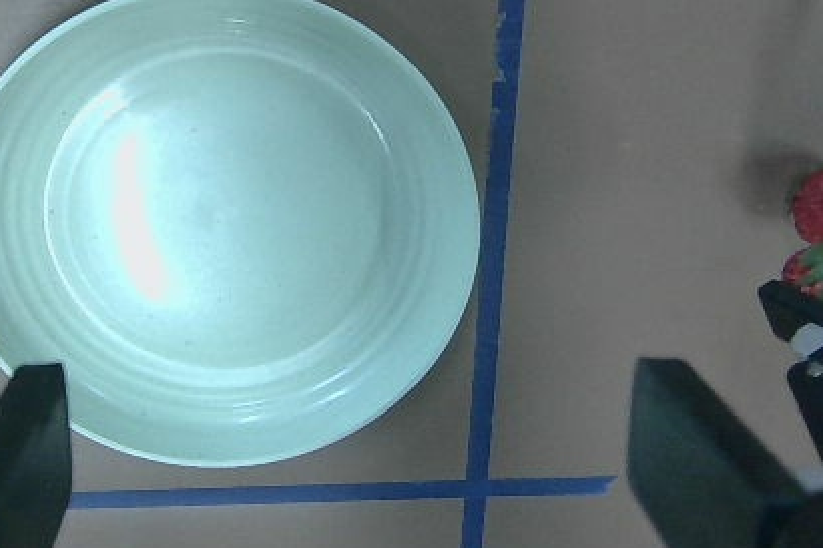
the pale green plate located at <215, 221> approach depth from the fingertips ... 21 centimeters
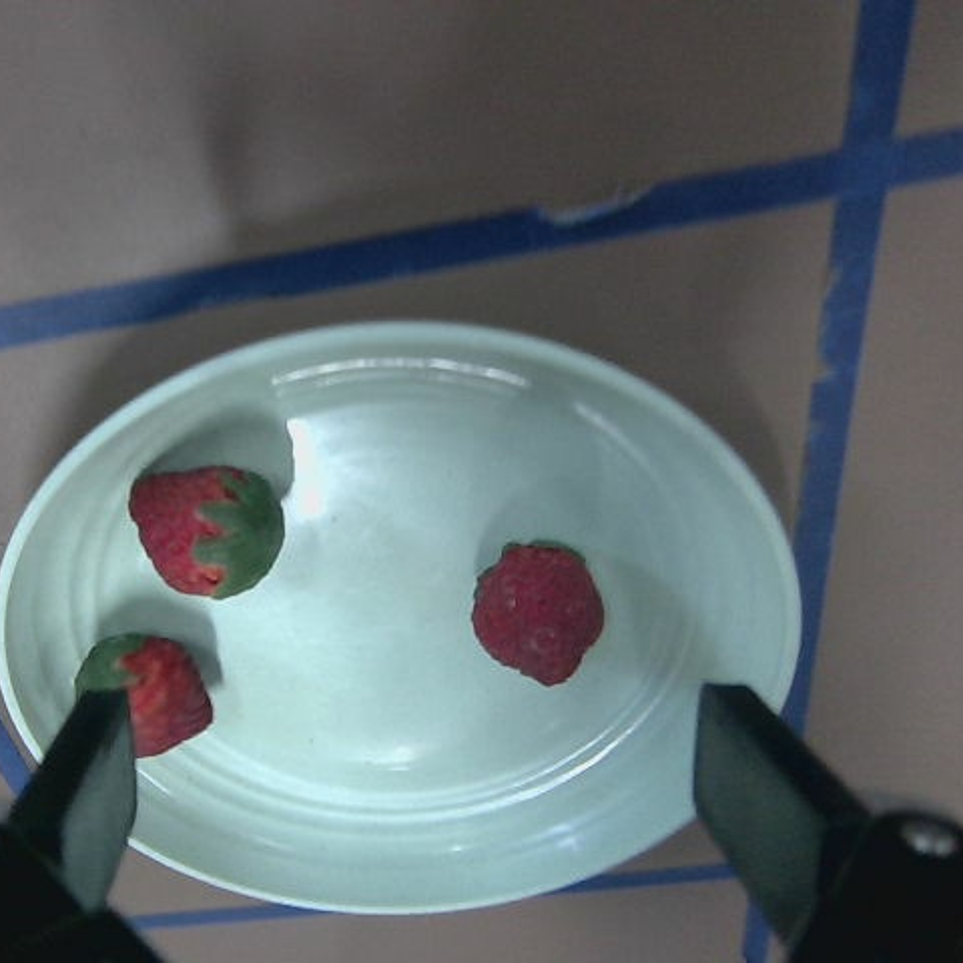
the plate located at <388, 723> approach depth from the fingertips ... 10 centimeters
